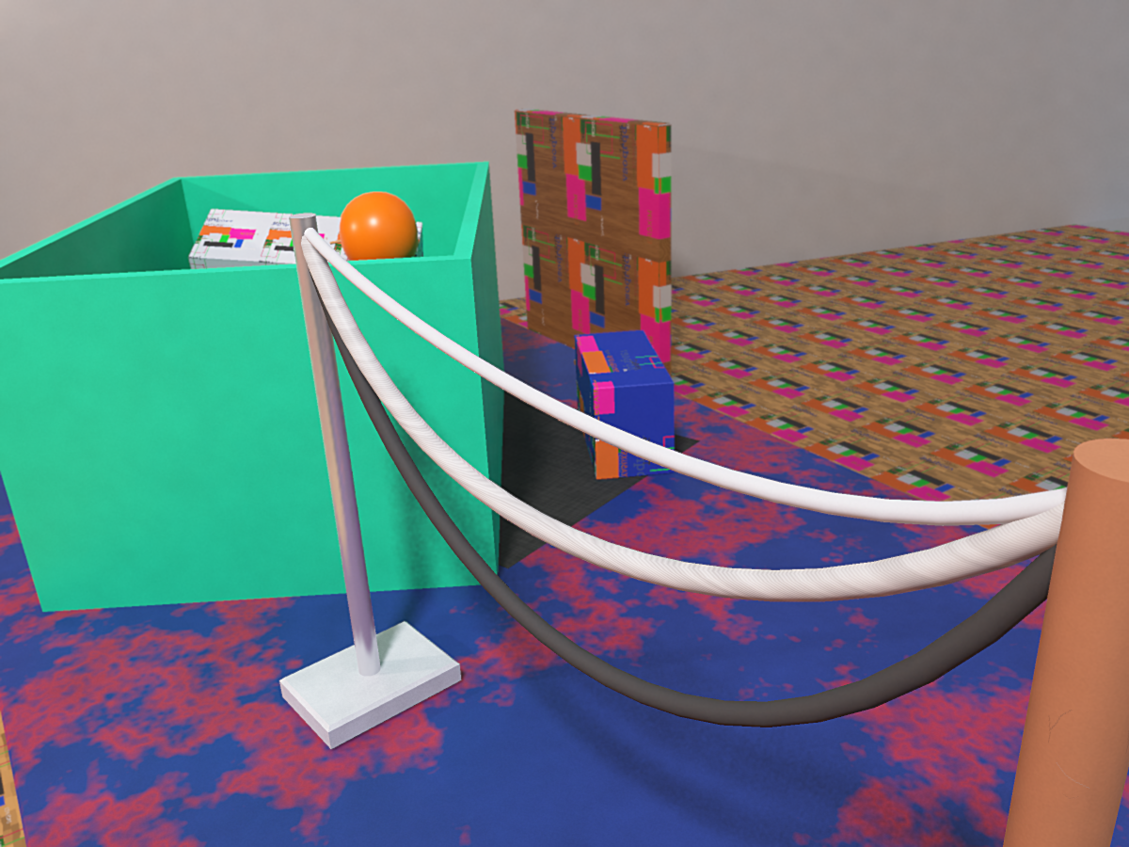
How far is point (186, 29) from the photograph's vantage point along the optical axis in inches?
132.13

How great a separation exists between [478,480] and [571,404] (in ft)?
1.813

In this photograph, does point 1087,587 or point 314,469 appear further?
point 314,469

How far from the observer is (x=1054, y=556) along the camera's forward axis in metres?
0.205

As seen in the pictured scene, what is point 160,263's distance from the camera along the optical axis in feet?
2.783

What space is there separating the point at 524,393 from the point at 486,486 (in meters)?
0.056

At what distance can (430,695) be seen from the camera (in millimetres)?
539

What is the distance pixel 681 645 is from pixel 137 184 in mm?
3463

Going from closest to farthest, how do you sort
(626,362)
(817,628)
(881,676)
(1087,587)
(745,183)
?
1. (1087,587)
2. (881,676)
3. (817,628)
4. (626,362)
5. (745,183)

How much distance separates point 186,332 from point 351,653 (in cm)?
21.1

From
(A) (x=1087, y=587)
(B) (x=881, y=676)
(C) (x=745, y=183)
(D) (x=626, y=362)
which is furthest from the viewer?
(C) (x=745, y=183)

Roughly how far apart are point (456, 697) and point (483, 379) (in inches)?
7.70

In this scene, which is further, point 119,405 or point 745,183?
point 745,183

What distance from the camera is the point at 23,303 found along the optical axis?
0.558 m

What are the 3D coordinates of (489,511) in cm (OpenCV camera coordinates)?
(-4.8, 5.7, 62.5)

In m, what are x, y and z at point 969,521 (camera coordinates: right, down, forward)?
(0.092, 0.022, 0.219)

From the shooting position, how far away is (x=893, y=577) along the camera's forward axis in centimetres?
23.8

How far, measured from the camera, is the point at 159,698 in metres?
0.550

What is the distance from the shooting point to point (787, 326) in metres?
3.589

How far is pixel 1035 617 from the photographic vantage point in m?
0.585

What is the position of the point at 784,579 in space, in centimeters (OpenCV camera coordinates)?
(6.1, 4.3, 26.9)

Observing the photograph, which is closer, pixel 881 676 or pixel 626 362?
pixel 881 676

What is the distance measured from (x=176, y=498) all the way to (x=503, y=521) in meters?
0.231
